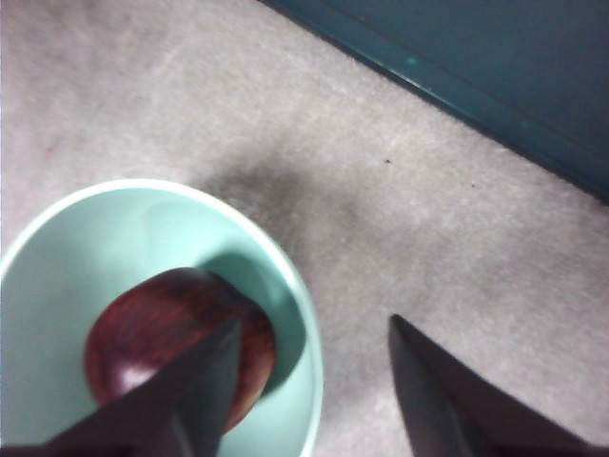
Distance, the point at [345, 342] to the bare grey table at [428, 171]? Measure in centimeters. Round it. 8cm
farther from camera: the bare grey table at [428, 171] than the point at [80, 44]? no
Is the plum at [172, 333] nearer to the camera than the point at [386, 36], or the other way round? the plum at [172, 333]
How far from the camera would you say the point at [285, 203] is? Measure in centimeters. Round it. 18cm
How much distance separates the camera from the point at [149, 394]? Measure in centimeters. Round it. 8cm
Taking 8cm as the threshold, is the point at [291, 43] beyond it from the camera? yes
